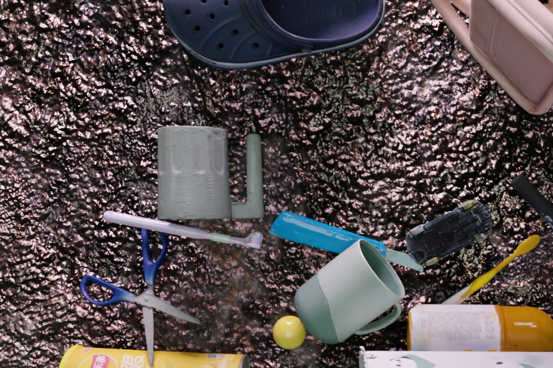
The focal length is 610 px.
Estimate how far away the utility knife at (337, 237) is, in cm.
73.7
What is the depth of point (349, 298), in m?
0.670
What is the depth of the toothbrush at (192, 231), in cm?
73.3
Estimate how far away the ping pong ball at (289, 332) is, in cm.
73.8
